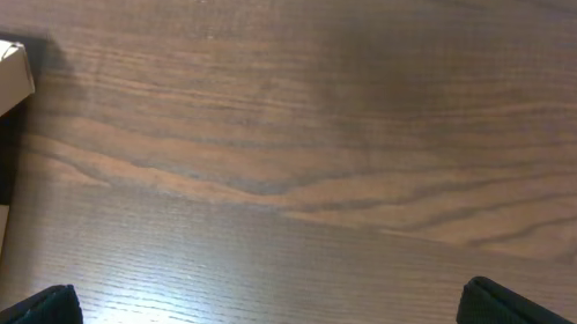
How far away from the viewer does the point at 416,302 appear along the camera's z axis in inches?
11.21

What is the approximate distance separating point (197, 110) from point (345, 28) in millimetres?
137

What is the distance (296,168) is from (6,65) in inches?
9.09

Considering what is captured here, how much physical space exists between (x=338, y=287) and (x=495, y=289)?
211 mm

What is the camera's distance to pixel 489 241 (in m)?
0.291

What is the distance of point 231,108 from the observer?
0.301m

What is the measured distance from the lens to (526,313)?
0.248 feet

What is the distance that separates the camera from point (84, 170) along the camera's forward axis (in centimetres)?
29.4

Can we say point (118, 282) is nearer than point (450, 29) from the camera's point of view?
Yes

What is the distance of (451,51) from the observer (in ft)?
1.012

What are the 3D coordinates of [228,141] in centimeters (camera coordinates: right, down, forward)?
(-4.8, -1.6, 29.8)

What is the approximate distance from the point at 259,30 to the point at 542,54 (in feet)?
0.737

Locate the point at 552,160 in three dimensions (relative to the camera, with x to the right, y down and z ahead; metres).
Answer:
(0.202, -0.001, 0.299)

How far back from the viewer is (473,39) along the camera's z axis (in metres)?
0.310

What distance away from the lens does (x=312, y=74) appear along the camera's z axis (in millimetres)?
305

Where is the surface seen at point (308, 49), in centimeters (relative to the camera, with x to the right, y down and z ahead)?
(1.5, -9.1, 30.8)

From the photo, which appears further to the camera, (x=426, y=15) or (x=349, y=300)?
(x=426, y=15)

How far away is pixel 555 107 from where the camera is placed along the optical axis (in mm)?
304

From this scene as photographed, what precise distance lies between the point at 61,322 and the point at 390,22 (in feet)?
0.999

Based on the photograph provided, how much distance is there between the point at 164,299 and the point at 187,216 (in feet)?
0.217
